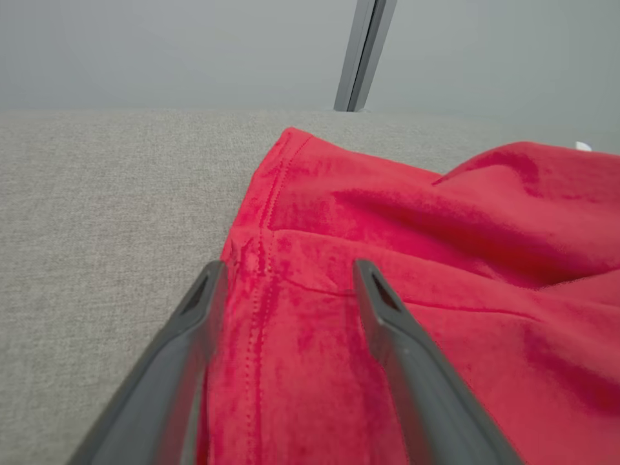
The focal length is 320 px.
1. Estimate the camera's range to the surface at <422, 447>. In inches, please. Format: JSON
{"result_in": 2}
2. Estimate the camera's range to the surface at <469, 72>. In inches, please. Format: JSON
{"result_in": 24}
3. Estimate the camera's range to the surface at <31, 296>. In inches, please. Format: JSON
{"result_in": 5}
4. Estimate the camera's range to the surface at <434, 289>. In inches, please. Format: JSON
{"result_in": 5}
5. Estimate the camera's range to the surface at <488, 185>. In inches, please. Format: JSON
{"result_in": 6}
